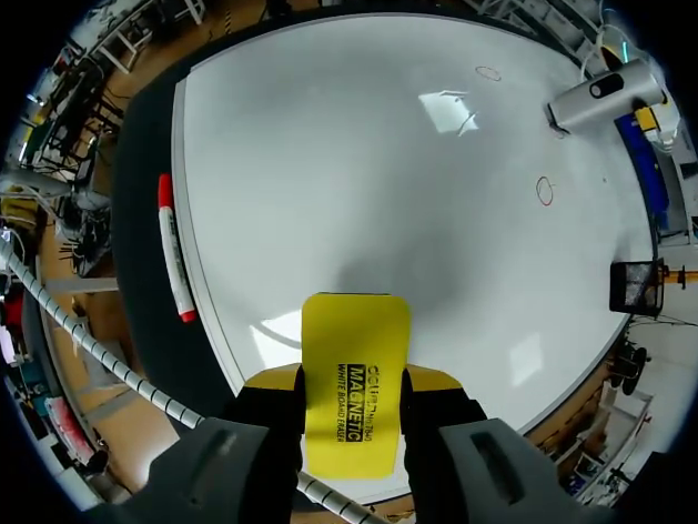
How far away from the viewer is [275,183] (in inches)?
6.76

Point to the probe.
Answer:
[596, 98]

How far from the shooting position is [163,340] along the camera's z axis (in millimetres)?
166

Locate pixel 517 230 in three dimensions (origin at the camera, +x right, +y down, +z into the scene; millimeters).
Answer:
(155, -30, 173)

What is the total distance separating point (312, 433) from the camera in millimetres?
90

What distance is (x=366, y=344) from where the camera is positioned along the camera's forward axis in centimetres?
9.7

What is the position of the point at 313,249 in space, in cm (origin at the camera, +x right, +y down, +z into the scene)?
(-2.6, -0.9, 17.0)

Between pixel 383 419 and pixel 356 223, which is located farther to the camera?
pixel 356 223

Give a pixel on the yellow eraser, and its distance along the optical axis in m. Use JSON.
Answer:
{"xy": [355, 382], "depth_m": 0.094}

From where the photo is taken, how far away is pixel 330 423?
0.091 m

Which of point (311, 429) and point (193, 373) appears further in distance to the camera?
point (193, 373)

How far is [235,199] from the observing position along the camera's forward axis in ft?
0.560

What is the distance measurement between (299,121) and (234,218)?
9.9 centimetres

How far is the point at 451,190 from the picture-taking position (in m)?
0.174

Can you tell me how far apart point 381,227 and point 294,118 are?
0.124 metres

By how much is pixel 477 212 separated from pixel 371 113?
0.126 m

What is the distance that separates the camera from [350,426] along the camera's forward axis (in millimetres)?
91

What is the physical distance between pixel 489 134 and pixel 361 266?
186 mm
